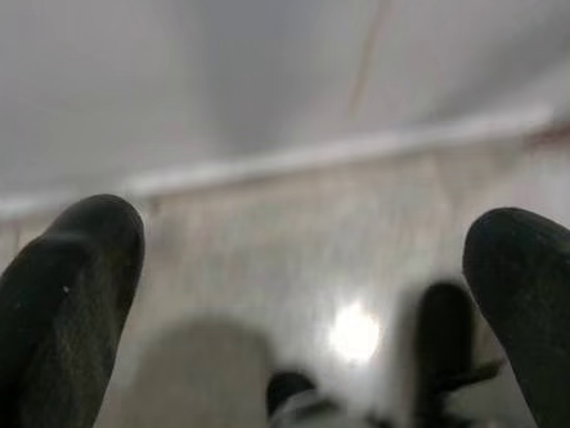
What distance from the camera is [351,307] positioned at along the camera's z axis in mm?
667

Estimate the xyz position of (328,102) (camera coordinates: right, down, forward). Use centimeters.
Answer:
(3.5, -9.1, 42.1)

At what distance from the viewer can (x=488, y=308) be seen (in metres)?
0.098

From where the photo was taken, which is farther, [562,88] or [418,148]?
[418,148]

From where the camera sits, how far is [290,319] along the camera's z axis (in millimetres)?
660

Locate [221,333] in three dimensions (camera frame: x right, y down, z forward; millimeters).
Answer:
(-78, 146, 651)

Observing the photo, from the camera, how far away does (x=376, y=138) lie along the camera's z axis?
1.940 feet

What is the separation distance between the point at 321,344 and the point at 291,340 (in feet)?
0.121

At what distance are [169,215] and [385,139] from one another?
0.283 meters

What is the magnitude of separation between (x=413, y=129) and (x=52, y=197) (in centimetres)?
40.5

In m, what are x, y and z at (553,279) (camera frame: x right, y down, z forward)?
(0.039, 0.009, 0.078)

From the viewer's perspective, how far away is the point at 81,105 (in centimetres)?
32.3

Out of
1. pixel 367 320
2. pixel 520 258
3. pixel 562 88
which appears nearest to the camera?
pixel 520 258

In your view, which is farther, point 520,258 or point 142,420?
point 142,420

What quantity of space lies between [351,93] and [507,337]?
338 millimetres

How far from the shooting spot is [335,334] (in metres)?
0.661

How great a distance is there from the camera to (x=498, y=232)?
9.5 centimetres

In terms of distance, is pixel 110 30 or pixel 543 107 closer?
pixel 110 30

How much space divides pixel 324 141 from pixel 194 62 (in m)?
0.280

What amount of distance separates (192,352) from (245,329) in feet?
0.229

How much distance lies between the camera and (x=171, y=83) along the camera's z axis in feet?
1.038

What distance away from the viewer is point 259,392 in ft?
2.118

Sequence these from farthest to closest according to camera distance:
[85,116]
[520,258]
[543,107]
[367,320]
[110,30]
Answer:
[367,320]
[543,107]
[85,116]
[110,30]
[520,258]
